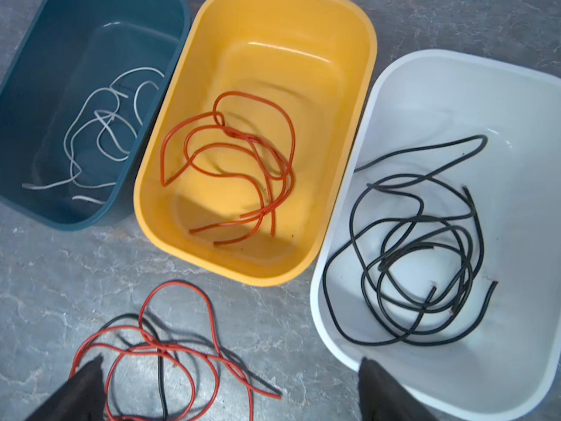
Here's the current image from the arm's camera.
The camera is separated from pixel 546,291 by 24.8 cm.
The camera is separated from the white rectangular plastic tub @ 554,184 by 27.2 cm.
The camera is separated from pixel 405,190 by 30.7 cm.
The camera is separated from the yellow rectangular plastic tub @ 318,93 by 31.9 cm.
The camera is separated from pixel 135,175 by 25.4 cm.
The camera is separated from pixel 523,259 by 27.6 cm.
